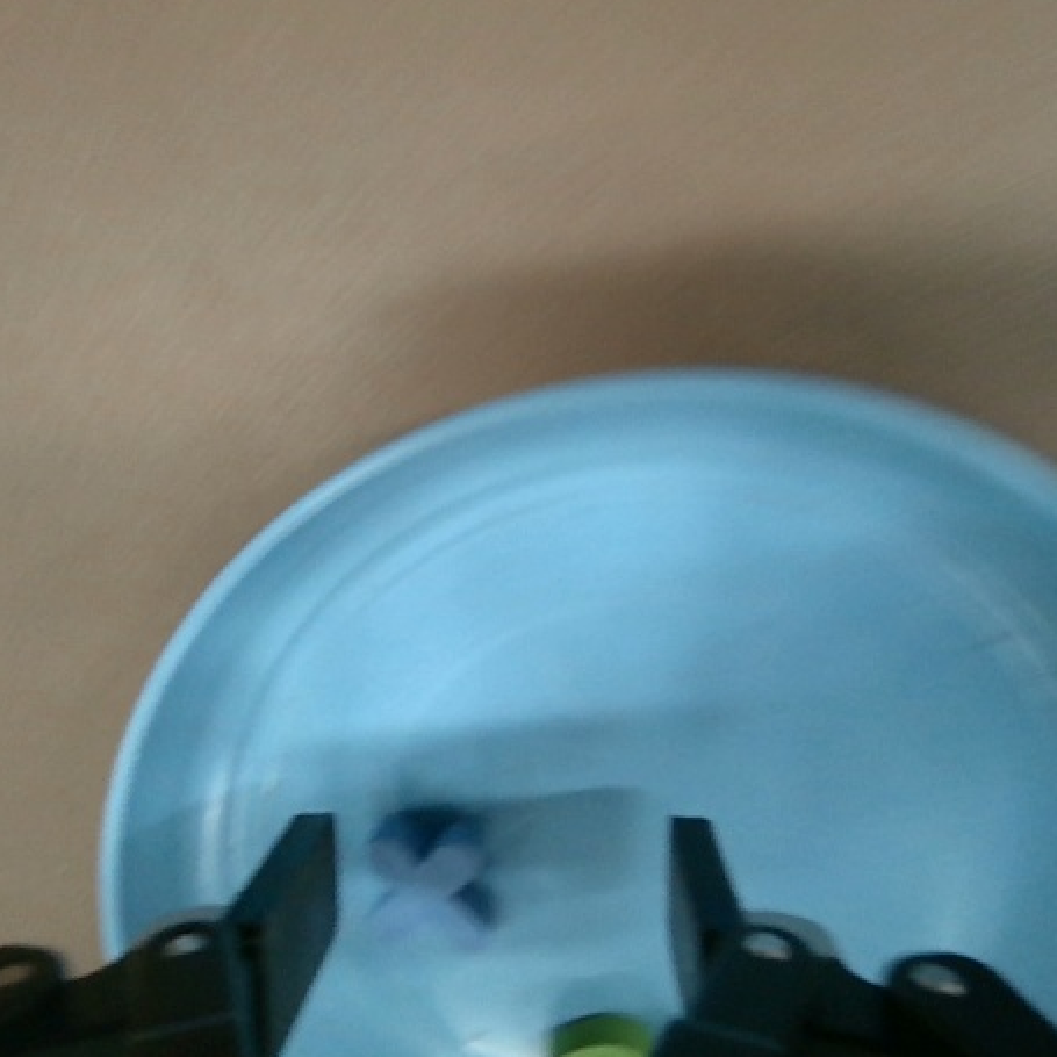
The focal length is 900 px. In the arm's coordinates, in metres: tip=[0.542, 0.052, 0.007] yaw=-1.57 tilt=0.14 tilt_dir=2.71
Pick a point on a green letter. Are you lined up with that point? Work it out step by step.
Green letter: at (600, 1055)
Going straight down, the gripper lands at: (506, 855)
Offset right in the image: about 0.018 m
Offset up in the image: about -0.041 m
Image right, in the arm's axes = (cos(yaw), sin(yaw)) = (cos(-1.57), sin(-1.57)) = (0.001, -1.000)
Image up, in the arm's axes = (-sin(yaw), cos(yaw)) = (1.000, 0.001)
Move = offset right * image right + offset up * image up = 0.018 * (0.001, -1.000) + (-0.041) * (1.000, 0.001) = (-0.041, -0.018) m
Goal = tip + move = (0.542, 0.052) + (-0.041, -0.018) = (0.501, 0.034) m
Distance to move = sqrt((-0.041)^2 + (-0.018)^2) = 0.045 m
Lined up (within 0.02 m)? 0.045 >= 0.02, so no
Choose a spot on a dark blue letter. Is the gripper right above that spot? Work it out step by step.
Dark blue letter: at (426, 879)
Going straight down, the gripper lands at: (506, 855)
Offset right in the image: about -0.014 m
Offset up in the image: about 0.000 m
Image right, in the arm's axes = (cos(yaw), sin(yaw)) = (cos(-1.57), sin(-1.57)) = (0.001, -1.000)
Image up, in the arm's axes = (-sin(yaw), cos(yaw)) = (1.000, 0.001)
Move = offset right * image right + offset up * image up = -0.014 * (0.001, -1.000) + 0.000 * (1.000, 0.001) = (0.000, 0.014) m
Goal = tip + move = (0.542, 0.052) + (0.000, 0.014) = (0.542, 0.066) m
Distance to move = sqrt(0.000^2 + 0.014^2) = 0.014 m
Lined up (within 0.02 m)? 0.014 < 0.02, so yes
